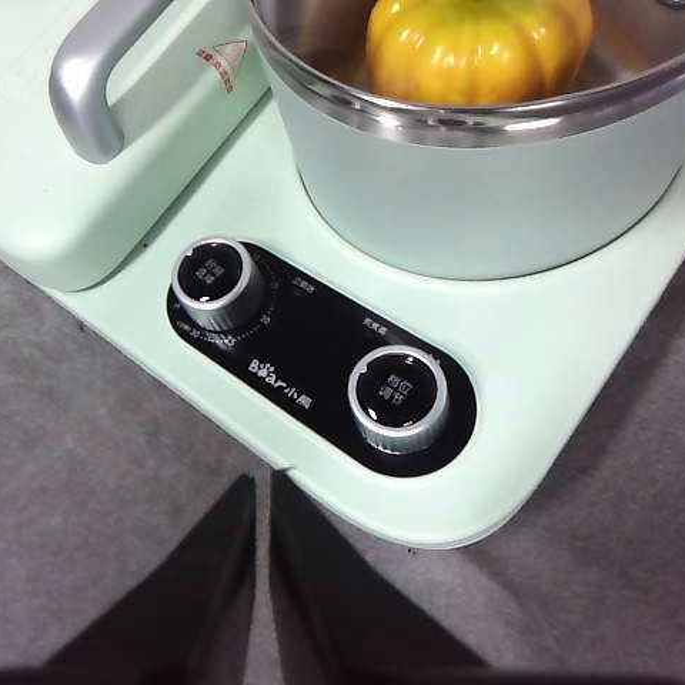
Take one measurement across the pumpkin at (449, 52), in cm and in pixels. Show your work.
True size ≈ 8.0 cm
Opposite edges: (366, 52), (587, 52)
Apparent size = 587 - 366 = 221 px
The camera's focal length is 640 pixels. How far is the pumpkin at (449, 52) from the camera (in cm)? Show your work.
Distance from the camera = focal length · true size / apparent size = 640 · 8.0 / 221 = 23.2 cm
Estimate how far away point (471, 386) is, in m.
0.226
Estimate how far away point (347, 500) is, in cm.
22.1
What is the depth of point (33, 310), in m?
0.358
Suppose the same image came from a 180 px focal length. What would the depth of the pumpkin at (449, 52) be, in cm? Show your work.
Distance from the camera = focal length · true size / apparent size = 180 · 8.0 / 221 = 6.5 cm
